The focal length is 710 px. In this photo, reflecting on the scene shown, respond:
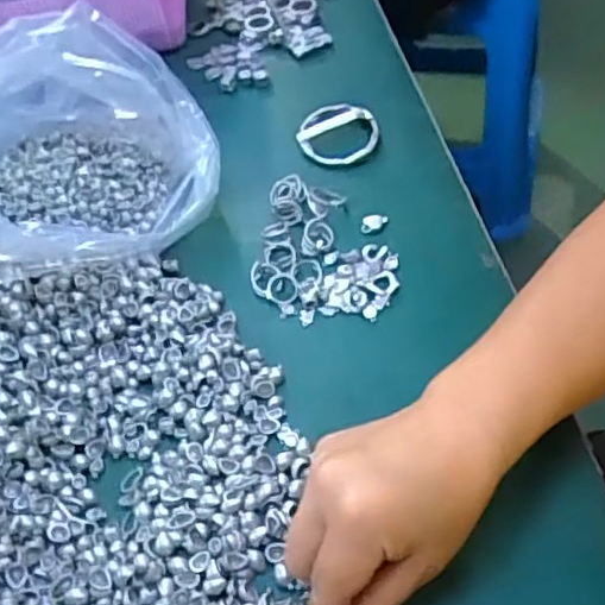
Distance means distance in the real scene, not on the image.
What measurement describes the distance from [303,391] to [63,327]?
15.1cm

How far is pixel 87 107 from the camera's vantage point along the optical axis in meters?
0.560

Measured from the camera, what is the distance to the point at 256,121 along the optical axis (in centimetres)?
57.7

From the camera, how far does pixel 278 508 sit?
357 millimetres

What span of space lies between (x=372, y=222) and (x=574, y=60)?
1.477 m

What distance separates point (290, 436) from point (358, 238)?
0.511 feet

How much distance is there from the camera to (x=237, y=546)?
1.132 ft

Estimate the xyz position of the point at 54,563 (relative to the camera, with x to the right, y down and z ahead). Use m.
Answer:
(-0.127, 0.134, 0.349)

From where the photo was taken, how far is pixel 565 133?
1.626 m

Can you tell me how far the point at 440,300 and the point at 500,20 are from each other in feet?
2.812

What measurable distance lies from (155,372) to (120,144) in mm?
205

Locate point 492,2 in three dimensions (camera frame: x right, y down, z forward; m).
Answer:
(0.284, -0.433, 1.121)

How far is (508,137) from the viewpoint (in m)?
1.293

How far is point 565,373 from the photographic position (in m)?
0.319

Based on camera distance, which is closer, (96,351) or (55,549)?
(55,549)

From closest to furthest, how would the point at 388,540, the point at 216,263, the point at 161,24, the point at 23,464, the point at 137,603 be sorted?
the point at 388,540 < the point at 137,603 < the point at 23,464 < the point at 216,263 < the point at 161,24

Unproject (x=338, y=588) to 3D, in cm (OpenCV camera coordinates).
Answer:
(1.5, 12.0, 28.0)

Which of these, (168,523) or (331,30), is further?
(331,30)

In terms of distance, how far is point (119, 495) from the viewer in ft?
1.244

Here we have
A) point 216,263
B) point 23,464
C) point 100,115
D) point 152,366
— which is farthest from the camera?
point 100,115

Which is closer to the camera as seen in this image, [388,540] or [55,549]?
[388,540]

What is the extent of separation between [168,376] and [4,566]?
5.36 inches

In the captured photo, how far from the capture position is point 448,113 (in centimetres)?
152.5
